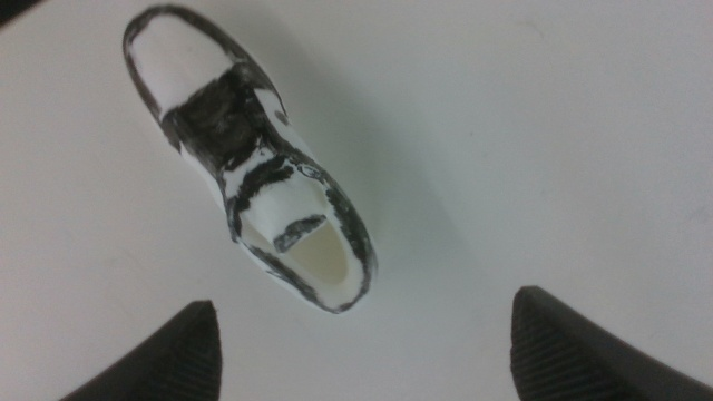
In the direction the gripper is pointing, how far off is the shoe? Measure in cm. 9.8
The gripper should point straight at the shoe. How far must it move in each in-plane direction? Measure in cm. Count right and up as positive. (-4.7, +1.1)
